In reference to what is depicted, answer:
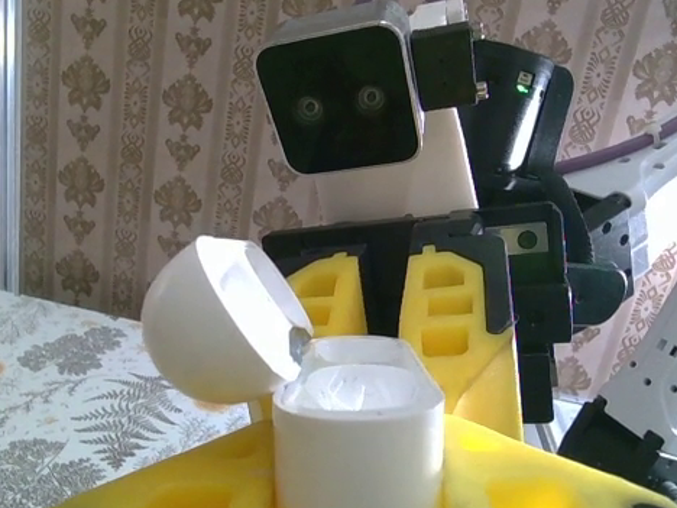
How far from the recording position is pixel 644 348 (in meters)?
0.421

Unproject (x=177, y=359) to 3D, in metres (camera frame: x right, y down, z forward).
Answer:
(-0.019, 0.013, 0.068)

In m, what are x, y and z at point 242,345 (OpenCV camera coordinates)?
(-0.011, 0.011, 0.068)

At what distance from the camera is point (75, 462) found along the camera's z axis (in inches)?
19.67

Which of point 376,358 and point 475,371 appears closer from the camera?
point 376,358

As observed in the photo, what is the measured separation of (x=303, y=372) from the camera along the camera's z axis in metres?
0.074

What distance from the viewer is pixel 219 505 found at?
0.220 ft

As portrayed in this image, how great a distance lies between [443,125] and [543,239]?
47mm

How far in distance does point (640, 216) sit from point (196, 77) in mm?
583

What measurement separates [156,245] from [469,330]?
0.725m

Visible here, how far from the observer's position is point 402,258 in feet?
0.567

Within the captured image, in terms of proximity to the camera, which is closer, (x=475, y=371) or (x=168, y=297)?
(x=168, y=297)

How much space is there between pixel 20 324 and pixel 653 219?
0.702m

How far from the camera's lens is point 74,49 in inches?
28.71

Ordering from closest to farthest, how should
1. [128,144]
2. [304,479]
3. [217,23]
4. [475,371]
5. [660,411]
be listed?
[304,479], [475,371], [660,411], [217,23], [128,144]

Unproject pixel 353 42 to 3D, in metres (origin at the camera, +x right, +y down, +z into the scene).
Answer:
(0.004, -0.057, 0.150)

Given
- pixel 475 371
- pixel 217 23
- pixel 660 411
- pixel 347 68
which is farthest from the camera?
pixel 217 23

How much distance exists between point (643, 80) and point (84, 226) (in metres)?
0.753

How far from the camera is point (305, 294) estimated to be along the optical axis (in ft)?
0.498

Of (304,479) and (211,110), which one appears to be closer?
(304,479)

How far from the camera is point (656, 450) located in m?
0.394

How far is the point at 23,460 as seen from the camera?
1.611 ft

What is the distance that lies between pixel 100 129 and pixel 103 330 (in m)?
0.268
